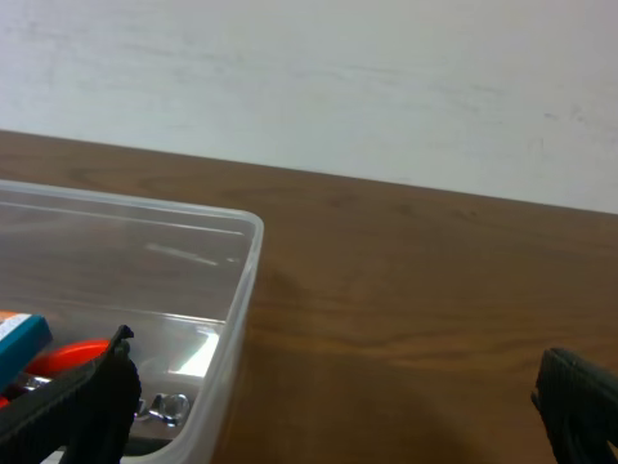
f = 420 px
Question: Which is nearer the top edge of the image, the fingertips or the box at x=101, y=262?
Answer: The box at x=101, y=262

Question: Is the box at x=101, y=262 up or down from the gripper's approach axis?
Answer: Down

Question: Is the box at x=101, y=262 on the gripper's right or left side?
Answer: Left

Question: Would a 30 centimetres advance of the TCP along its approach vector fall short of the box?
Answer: Nope

